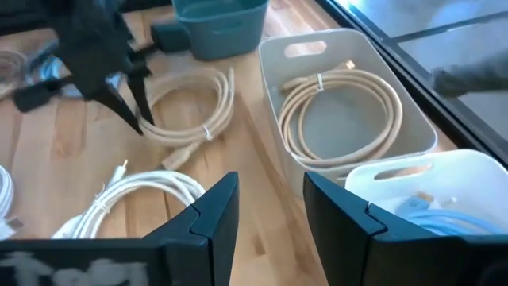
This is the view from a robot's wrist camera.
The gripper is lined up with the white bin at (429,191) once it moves 17.2 cm to the right and 8.3 cm down.
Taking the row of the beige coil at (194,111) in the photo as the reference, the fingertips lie below it.
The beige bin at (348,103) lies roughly 28.1 cm from the fingertips.
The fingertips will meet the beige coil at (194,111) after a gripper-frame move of 9.4 cm to the left, 3.3 cm down and 26.8 cm forward.
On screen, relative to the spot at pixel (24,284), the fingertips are higher.
